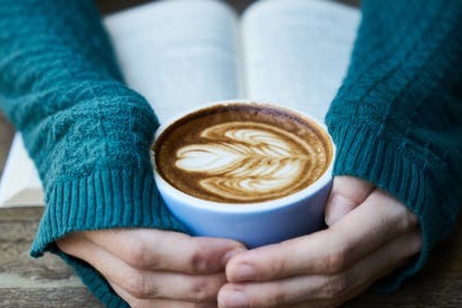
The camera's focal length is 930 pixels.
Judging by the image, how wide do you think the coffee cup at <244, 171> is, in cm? 10.6 centimetres.
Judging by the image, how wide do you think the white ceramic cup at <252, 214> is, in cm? 9.0 centimetres.
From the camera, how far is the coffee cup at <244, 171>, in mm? 555 millimetres.
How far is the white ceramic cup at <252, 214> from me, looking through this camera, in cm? 51.1 centimetres.
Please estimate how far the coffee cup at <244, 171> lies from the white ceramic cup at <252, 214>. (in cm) 5.1 centimetres.
